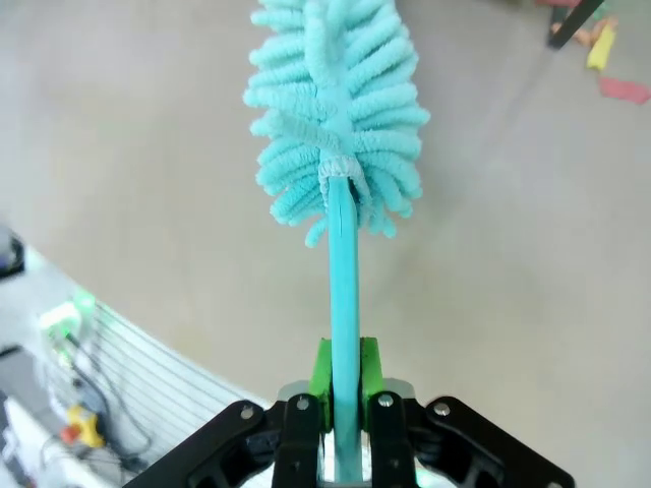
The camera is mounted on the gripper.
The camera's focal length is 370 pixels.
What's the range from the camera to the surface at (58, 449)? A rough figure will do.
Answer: 58 cm.
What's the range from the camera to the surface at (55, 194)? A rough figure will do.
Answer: 36 cm.
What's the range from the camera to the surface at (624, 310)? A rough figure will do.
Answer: 23 cm.
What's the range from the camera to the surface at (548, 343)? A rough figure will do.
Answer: 26 cm.
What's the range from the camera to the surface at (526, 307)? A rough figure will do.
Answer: 26 cm.
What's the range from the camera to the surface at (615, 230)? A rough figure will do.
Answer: 23 cm.
